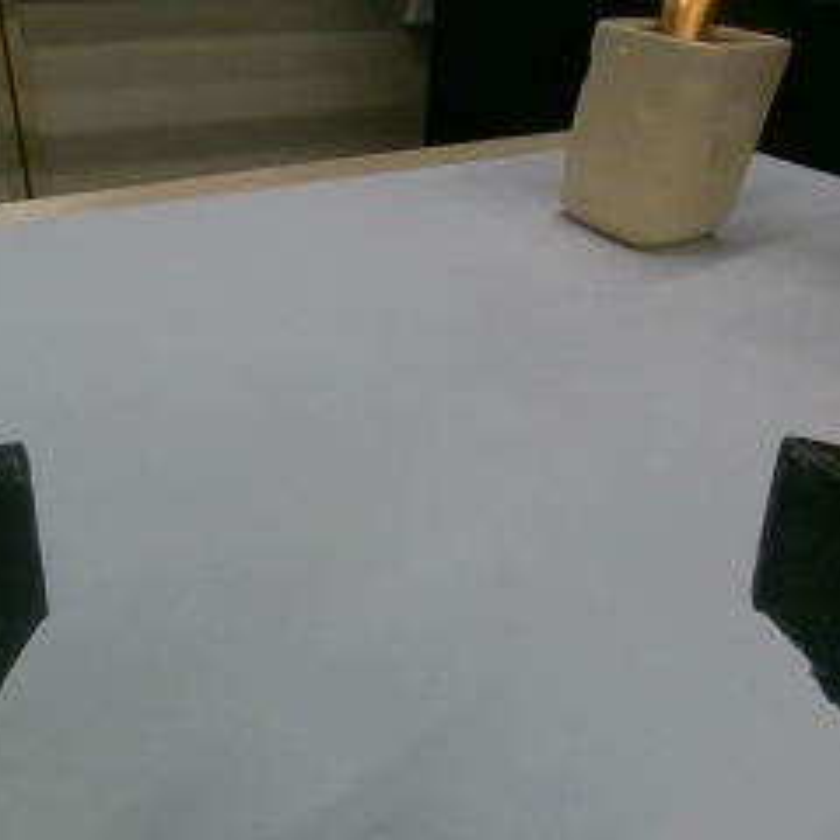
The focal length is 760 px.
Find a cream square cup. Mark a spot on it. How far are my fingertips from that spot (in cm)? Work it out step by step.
Where the fingertips would meet: pixel (387, 471), depth ≈ 11.4 cm
Cream square cup: pixel (673, 96), depth ≈ 38.4 cm
Ahead = object depth - fingertip depth = 38.4 - 11.4 = 27.0 cm
Right of the fingertips ≈ 16.9 cm
Down from the fingertips ≈ -17.3 cm
Straight-line distance = sqrt(ahead^2 + right^2 + down^2) = sqrt(27.0^2 + 16.9^2 + (-17.3)^2) = 36.2 cm
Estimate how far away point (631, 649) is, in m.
0.199
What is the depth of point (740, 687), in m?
0.192
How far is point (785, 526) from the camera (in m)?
0.088
